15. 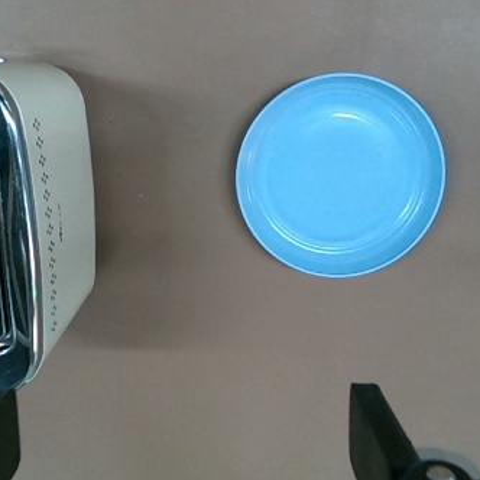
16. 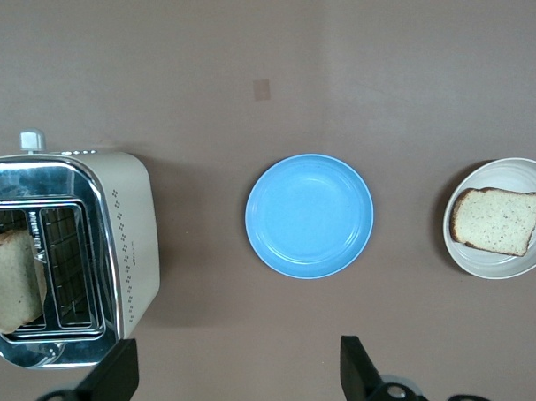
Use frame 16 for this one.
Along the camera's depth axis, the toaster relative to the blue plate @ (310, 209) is closer.
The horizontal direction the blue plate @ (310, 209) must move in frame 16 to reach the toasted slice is left.
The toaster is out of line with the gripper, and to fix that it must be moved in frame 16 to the right.
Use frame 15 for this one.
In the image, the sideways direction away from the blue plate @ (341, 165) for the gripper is left.
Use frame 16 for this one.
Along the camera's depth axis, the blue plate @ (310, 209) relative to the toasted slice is farther.
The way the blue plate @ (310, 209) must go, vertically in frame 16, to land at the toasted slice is down.
